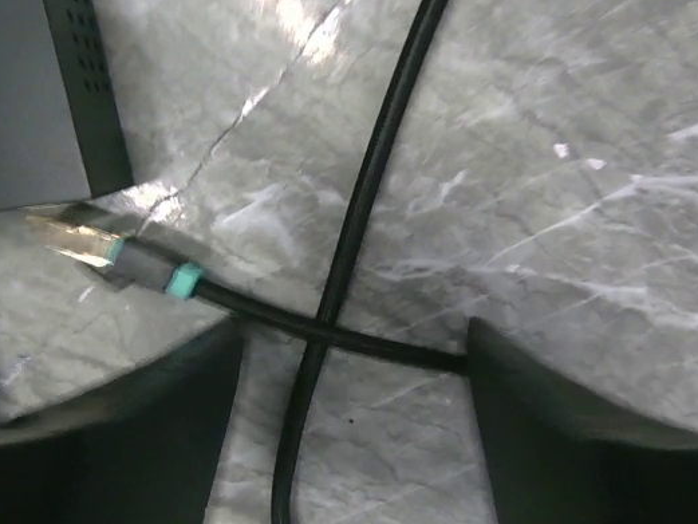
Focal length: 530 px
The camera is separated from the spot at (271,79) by 137 mm.
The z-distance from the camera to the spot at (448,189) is 145 mm.
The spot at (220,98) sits 138 mm from the camera.
